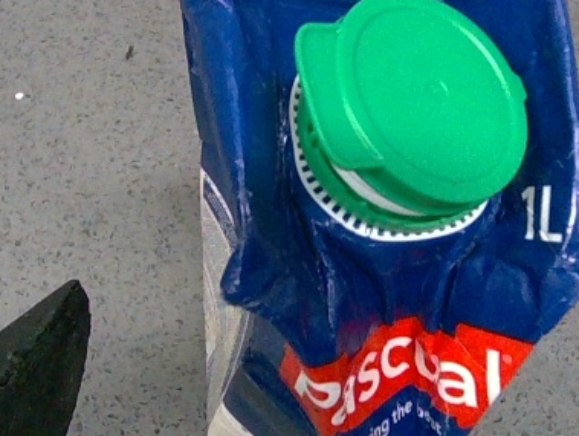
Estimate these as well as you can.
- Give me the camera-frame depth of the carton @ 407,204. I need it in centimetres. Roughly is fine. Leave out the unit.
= 7
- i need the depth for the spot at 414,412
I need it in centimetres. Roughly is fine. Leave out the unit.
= 11
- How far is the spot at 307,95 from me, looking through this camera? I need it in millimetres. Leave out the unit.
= 70
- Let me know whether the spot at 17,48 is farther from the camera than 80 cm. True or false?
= False
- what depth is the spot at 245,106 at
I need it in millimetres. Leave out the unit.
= 78
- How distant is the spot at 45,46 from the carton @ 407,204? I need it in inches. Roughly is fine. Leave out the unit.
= 12
